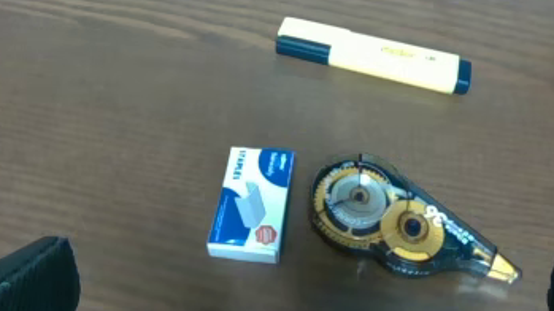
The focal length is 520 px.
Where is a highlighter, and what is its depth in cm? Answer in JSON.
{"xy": [421, 67], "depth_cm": 30.1}
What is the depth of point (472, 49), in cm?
33.2
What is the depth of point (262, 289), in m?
0.22
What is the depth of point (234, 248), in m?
0.22
